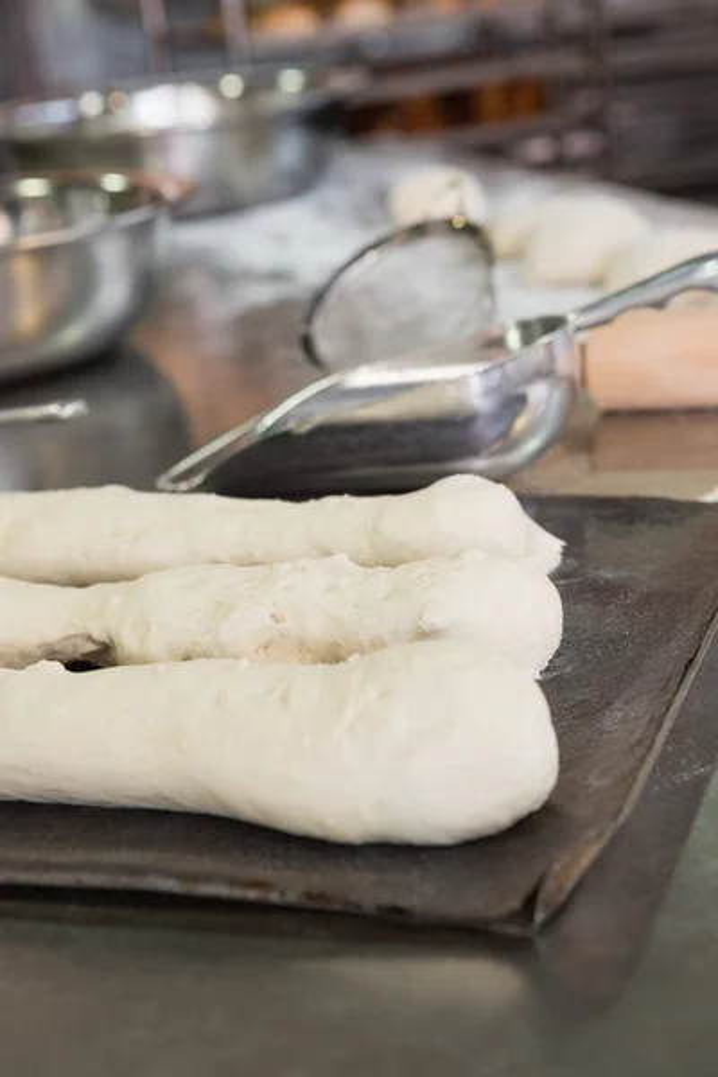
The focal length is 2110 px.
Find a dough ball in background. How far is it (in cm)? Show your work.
Pixel: (580, 237)
Edges: (525, 268), (634, 209)
Apparent size = sqrt((634 - 525)**2 + (268 - 209)**2) = 124 px
Physical size ~ 10.0 cm
Depth = focal length * physical size / apparent size = 2110 * 10.0 / 124 = 170.2 cm
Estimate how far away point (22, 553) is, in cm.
121.8
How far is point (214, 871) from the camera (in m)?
1.03
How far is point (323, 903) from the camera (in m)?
1.01
